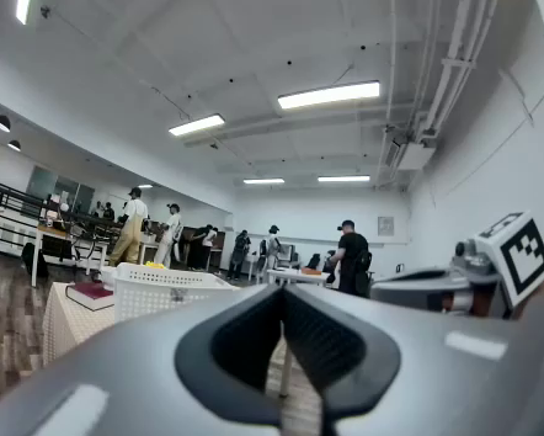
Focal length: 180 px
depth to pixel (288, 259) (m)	4.4
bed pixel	Not found.
